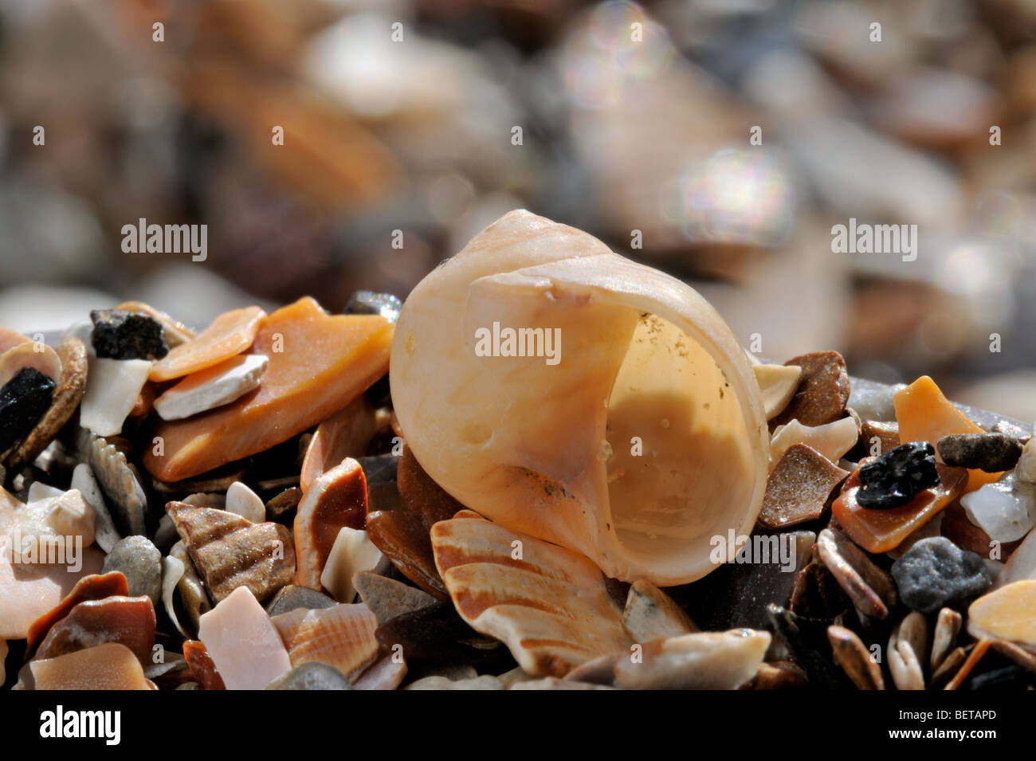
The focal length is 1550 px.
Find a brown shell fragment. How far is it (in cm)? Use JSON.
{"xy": [528, 594], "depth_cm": 5.5}
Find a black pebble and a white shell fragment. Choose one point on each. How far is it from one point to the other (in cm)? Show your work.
Black pebble: pixel (897, 476), depth: about 5.6 cm
White shell fragment: pixel (582, 400), depth: about 5.7 cm
Offset in the image plane: about 1.2 cm
Depth offset = 5.7 - 5.6 = 0.1 cm
Straight-line distance = sqrt(offset in the image plane^2 + depth offset^2) = sqrt(1.2^2 + 0.1^2) = 1.2 cm
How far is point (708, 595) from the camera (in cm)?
5.7
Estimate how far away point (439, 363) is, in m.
0.055
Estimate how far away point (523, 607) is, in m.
0.054
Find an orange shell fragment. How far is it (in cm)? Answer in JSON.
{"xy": [283, 393], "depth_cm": 6.5}
